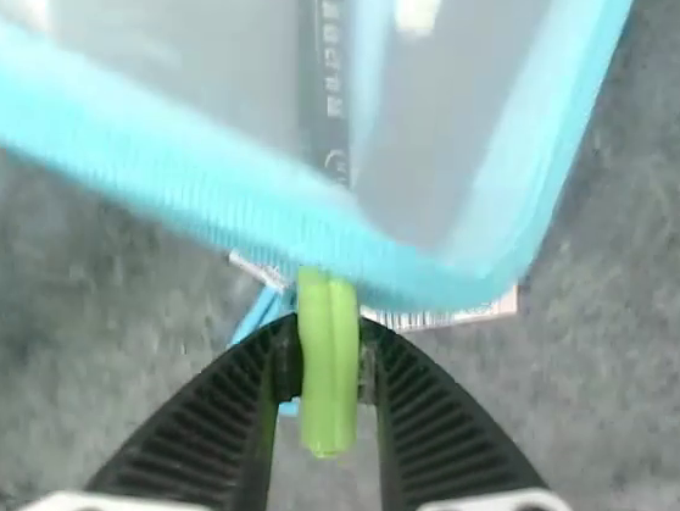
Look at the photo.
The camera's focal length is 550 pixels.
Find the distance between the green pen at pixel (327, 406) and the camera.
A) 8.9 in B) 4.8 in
B
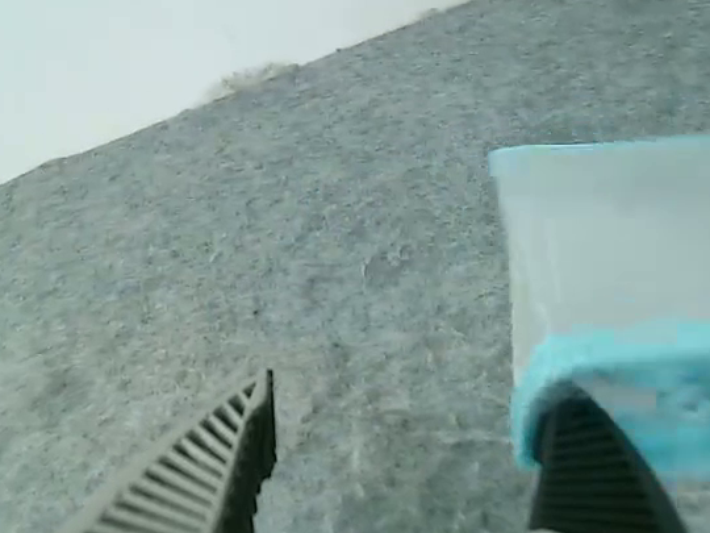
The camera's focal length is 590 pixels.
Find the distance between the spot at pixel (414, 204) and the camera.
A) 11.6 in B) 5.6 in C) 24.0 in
A
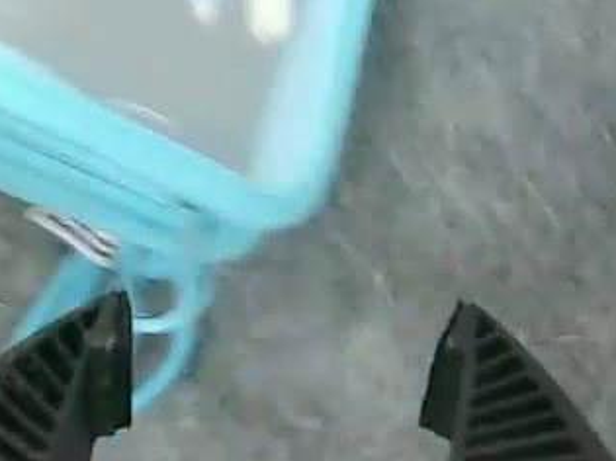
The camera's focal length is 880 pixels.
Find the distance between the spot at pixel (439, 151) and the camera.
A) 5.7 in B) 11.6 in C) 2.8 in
B
